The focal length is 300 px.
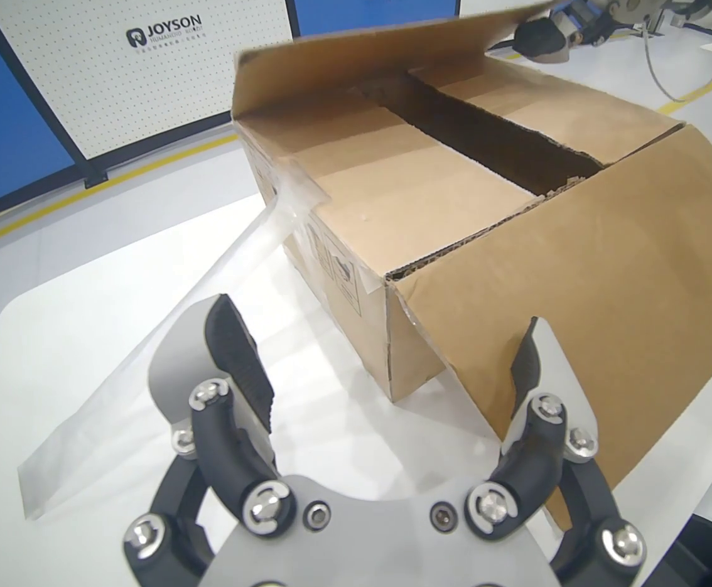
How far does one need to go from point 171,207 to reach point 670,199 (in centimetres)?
189.2

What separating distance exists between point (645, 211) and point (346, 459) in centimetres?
27.0

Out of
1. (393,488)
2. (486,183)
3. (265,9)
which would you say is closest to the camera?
(486,183)

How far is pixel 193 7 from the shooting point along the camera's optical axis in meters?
1.647

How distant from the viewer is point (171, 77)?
1790 mm

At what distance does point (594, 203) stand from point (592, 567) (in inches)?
7.00

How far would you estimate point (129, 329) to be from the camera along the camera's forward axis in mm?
345

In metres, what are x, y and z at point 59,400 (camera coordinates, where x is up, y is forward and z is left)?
(-0.106, 0.299, 0.295)

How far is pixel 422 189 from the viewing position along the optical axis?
18.5 cm

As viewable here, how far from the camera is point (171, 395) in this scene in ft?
0.275

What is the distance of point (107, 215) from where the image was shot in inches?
63.88

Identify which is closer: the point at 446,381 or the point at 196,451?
the point at 196,451

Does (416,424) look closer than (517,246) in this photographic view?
No

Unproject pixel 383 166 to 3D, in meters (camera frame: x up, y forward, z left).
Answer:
(0.086, 0.204, -0.019)

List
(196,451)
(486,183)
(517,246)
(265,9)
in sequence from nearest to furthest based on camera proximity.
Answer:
(196,451), (517,246), (486,183), (265,9)

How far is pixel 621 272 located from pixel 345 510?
16.2 centimetres

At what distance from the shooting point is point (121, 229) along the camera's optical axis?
5.023ft

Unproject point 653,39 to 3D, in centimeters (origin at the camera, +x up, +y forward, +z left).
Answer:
(365.0, 349.1, -417.4)

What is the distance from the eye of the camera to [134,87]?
67.92 inches

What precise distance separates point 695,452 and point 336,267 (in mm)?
326

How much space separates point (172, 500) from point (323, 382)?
211mm

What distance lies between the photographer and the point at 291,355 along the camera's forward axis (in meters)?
0.303

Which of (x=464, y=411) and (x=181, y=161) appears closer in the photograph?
(x=464, y=411)
